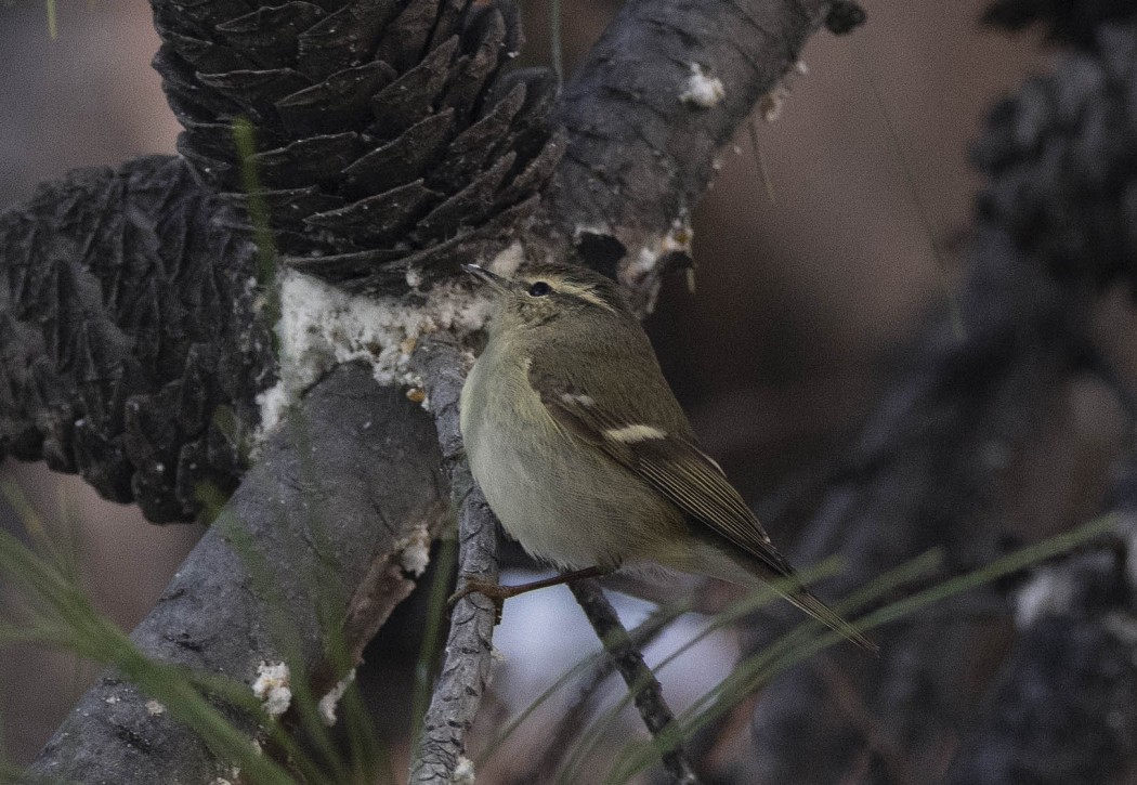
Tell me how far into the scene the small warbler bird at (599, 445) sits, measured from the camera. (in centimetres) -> about 32.9 cm
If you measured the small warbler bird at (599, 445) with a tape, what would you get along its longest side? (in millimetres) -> about 97 mm
